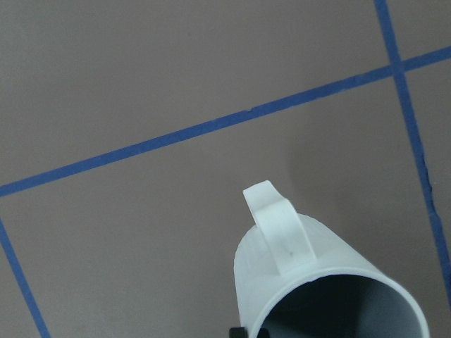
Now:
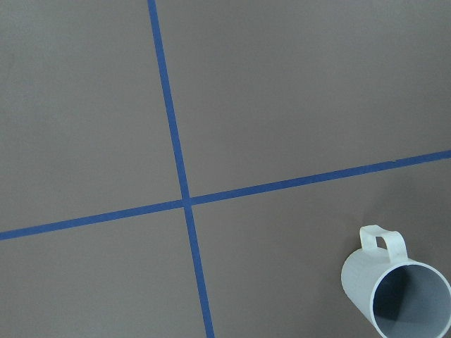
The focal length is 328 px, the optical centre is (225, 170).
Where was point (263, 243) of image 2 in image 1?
[91, 237]
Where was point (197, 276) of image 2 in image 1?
[20, 284]
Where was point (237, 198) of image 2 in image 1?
[48, 183]
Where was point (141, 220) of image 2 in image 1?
out of view
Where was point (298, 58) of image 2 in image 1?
out of view
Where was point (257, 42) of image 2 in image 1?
out of view
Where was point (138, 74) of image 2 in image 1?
out of view
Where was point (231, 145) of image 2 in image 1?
[26, 113]
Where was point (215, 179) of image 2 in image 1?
[16, 163]
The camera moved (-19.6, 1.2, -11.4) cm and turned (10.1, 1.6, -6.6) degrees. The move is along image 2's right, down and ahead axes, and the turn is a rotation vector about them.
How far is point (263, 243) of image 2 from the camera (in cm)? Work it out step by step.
Same point in image 1: (91, 237)
Lens distortion: small
Corrected for the turn = (91, 237) rotated by (-10.1, -1.6, 6.6) degrees = (62, 283)
Parallax in x = 62 - 263 = -201 px
Pixels from centre = 62 - 225 = -163 px
Depth = (focal length * move right - pixels from centre * move ahead) / parallax = (328 * (-19.6) - (-163) * (-11.4)) / (-201) = (-6428.8 - 1858.2) / (-201) = -8287 / (-201) = 41.2 cm
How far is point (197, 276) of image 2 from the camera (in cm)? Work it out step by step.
Same point in image 1: (20, 284)
Lens distortion: small
Corrected for the turn = (20, 284) rotated by (-10.1, -1.6, 6.6) degrees = (-26, 328)
Parallax in x = -26 - 197 = -223 px
Pixels from centre = -26 - 225 = -251 px
Depth = (focal length * move right - pixels from centre * move ahead) / parallax = (328 * (-19.6) - (-251) * (-11.4)) / (-223) = (-6428.8 - 2861.4) / (-223) = -9290.2 / (-223) = 41.7 cm
